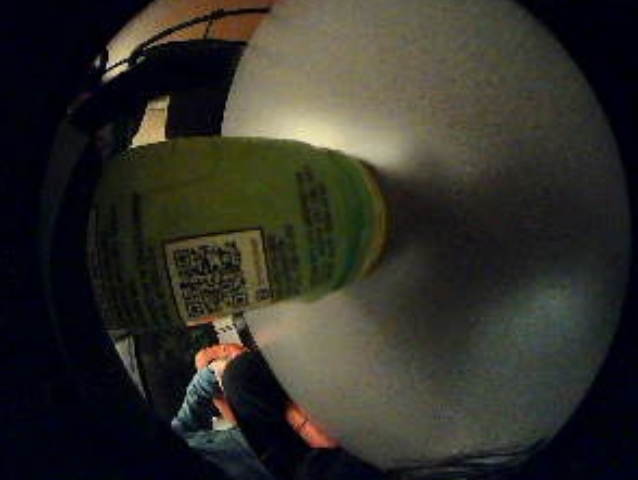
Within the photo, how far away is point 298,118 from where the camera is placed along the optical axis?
0.403ft

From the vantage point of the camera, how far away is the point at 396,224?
8.8 centimetres

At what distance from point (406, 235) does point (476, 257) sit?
1.57 inches

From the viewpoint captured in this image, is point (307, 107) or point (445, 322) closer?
point (445, 322)

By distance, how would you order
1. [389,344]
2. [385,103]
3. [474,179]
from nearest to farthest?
[474,179], [385,103], [389,344]

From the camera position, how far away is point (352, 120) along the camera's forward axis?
0.298ft

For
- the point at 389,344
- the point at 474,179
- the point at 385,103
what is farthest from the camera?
the point at 389,344

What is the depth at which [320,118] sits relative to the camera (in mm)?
108

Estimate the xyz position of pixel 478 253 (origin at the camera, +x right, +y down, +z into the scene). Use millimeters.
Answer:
(78, 7, 58)

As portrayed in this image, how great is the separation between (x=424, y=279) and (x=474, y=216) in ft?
0.147

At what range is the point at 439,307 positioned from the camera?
7.8 centimetres

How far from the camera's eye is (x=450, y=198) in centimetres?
6.3

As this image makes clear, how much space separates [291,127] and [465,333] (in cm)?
20.7

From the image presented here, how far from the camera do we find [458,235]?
6.4 cm

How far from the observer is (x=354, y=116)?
3.52 inches

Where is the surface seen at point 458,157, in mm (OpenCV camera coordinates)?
(65, -39, 55)

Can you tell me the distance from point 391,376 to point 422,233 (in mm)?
137

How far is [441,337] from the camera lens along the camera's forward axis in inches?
3.05

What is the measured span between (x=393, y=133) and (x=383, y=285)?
0.095 metres

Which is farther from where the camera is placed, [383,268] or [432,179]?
[383,268]

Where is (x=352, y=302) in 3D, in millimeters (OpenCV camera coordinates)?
(27, 51, 125)

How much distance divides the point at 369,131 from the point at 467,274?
9.9 centimetres

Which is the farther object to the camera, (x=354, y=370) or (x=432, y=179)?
(x=354, y=370)
